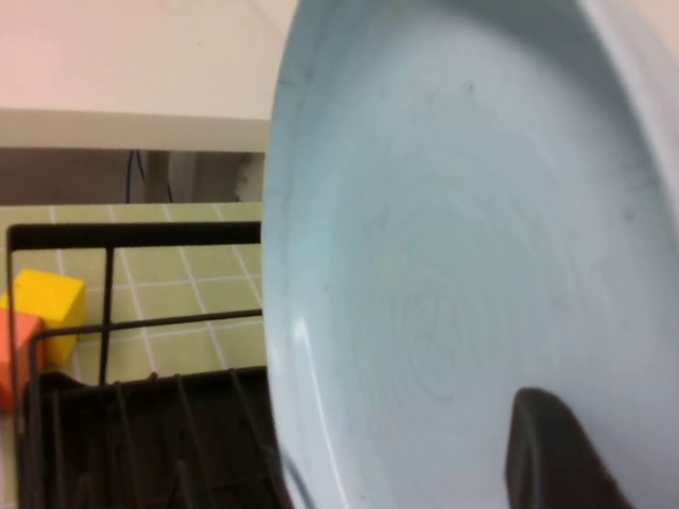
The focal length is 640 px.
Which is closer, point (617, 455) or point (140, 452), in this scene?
point (617, 455)

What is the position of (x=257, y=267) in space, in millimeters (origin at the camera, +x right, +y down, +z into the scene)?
(-53, -1, 426)

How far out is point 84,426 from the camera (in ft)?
0.98

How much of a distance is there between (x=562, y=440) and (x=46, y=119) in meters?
0.50

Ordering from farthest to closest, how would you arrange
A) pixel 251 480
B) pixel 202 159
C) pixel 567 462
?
pixel 202 159 → pixel 251 480 → pixel 567 462

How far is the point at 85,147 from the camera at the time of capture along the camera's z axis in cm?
53.3

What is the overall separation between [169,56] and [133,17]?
9.4 centimetres

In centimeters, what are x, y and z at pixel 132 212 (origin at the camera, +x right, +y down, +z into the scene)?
(-14.8, -4.0, 46.5)

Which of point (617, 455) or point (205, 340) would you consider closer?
point (617, 455)

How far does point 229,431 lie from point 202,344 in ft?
0.24

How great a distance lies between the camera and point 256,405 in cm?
32.7

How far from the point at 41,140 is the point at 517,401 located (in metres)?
0.49

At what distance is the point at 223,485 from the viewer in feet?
0.92

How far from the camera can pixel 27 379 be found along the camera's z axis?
1.030ft

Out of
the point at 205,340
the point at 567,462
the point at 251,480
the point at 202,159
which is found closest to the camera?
the point at 567,462

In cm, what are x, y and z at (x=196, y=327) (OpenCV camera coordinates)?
(-8.3, 3.5, 38.0)

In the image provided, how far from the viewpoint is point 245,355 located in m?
0.37

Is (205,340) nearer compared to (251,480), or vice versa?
(251,480)

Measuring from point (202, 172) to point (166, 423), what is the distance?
0.38 m

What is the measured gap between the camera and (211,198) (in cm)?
66.9

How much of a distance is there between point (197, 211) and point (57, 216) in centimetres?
9.8

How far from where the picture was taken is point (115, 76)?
55.9cm

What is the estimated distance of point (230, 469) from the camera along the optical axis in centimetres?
29.5
